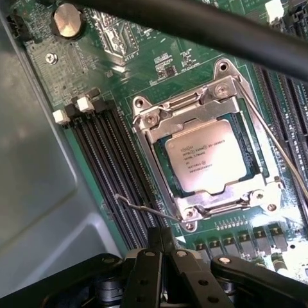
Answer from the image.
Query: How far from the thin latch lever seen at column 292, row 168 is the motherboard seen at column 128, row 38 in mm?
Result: 129 millimeters
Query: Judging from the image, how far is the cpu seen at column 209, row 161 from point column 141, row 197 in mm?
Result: 57 millimeters
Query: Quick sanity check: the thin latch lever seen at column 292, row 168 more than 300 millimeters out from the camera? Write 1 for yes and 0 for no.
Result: 0
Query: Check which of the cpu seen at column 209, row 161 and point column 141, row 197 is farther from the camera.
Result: point column 141, row 197
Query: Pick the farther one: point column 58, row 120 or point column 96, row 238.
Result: point column 96, row 238
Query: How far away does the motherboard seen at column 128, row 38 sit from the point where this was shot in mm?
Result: 159 millimeters
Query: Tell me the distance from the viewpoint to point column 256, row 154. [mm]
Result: 157 millimeters
